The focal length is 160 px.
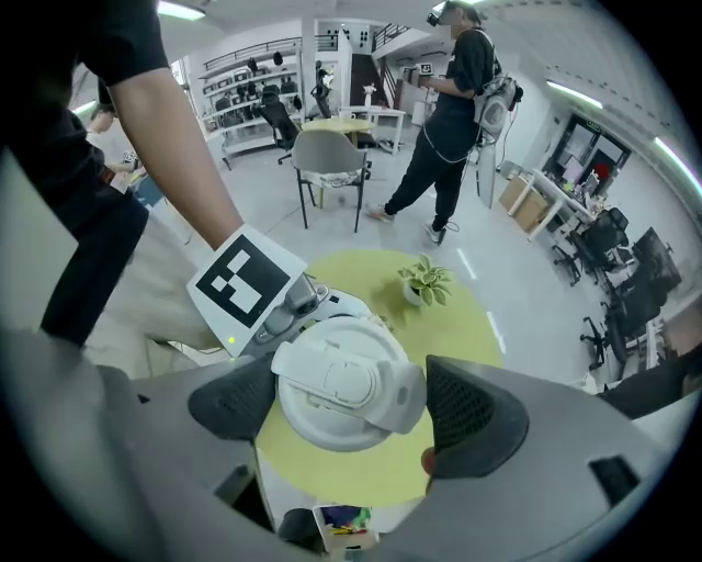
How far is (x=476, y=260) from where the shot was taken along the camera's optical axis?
1269 millimetres

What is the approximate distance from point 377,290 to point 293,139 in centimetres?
241.4

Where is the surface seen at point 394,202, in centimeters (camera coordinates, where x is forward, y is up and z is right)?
(126.1, 60.7, 35.3)

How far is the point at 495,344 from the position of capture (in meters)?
0.262

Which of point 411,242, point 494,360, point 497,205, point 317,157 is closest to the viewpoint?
point 494,360

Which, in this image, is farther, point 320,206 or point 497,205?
point 497,205

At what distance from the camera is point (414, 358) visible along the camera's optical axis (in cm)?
25.9

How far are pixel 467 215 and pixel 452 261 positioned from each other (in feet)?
2.729

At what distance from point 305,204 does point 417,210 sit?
1.154 meters

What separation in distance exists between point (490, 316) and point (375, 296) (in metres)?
1.245

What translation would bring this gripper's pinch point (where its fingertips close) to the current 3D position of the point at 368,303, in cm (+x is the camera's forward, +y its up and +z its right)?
(20.2, 0.3, 3.9)

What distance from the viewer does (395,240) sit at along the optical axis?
1.346 metres

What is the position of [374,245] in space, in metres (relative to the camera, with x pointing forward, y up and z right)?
(1.314, 0.255, 0.190)

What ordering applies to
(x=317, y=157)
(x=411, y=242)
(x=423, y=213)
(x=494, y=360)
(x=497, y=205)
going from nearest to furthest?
(x=494, y=360)
(x=317, y=157)
(x=411, y=242)
(x=423, y=213)
(x=497, y=205)

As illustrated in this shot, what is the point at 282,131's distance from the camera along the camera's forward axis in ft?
5.127

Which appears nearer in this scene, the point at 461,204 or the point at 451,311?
the point at 451,311

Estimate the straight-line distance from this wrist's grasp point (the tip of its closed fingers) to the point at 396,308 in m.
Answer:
0.219

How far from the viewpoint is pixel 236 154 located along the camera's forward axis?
2578 millimetres

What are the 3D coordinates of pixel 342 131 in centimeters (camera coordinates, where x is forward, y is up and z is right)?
(90.7, 98.9, -5.6)

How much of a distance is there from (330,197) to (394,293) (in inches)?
64.09

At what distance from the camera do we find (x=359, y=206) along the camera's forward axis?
126.0 cm

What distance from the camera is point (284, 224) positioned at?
1.427m

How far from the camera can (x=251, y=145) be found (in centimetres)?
250.1

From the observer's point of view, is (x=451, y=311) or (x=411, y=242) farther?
(x=411, y=242)

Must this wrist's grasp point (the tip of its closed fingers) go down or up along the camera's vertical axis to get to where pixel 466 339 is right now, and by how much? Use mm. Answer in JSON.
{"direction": "down", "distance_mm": 70}

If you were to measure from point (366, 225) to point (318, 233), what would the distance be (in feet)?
1.411

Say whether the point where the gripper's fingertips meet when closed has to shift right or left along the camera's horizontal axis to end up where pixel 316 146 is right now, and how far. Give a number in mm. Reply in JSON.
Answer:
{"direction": "left", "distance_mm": 179}
